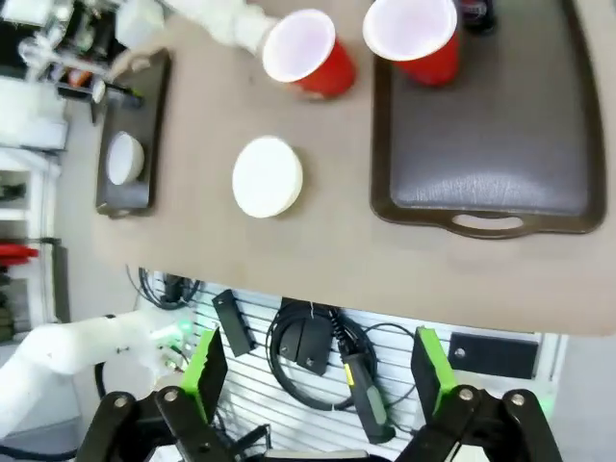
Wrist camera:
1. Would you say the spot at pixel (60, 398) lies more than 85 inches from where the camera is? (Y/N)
Y.
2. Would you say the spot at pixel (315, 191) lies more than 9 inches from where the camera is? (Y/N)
Y.
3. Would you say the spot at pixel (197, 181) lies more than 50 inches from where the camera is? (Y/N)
N.
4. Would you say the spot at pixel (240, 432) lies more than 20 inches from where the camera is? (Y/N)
Y.
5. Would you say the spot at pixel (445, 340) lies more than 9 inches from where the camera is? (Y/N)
Y.
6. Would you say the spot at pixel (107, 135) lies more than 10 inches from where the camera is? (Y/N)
Y.
